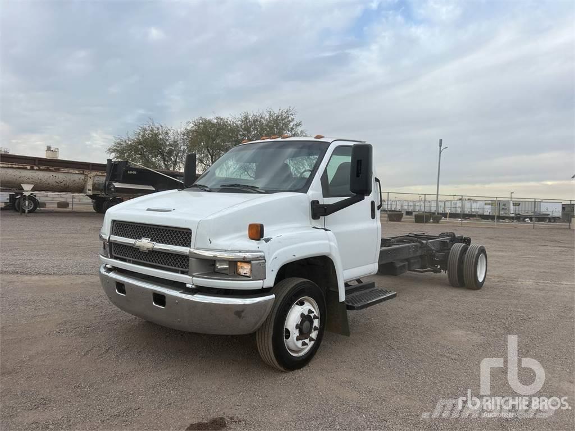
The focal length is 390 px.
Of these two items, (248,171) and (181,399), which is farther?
(248,171)

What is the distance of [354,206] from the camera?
14.6 feet

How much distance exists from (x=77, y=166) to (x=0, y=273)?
57.4 feet

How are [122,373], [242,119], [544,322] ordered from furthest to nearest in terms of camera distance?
1. [242,119]
2. [544,322]
3. [122,373]

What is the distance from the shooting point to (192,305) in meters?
3.13

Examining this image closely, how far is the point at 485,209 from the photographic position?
38.5 m

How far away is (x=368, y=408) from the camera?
3068mm

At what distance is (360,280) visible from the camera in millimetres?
4957

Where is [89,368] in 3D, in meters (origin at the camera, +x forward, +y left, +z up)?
(3.56, 1.79, -1.39)

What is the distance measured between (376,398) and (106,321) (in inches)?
131

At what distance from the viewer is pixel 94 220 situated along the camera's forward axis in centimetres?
1942

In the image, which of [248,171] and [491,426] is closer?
[491,426]

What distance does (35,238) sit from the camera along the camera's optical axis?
11805mm

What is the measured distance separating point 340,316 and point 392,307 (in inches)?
87.8

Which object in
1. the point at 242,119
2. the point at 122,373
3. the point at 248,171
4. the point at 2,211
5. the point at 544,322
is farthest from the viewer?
the point at 242,119

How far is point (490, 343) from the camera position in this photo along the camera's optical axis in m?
4.53

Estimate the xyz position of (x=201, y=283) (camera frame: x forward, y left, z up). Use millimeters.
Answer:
(3145, 683, -539)

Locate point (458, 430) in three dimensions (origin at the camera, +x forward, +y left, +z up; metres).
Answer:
(2.83, -1.23, -1.55)

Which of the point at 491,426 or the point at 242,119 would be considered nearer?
the point at 491,426

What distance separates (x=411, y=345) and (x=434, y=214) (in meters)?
30.9

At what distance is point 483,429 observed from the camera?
2.87 m

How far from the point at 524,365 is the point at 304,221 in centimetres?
265

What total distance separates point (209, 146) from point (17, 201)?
1455 cm
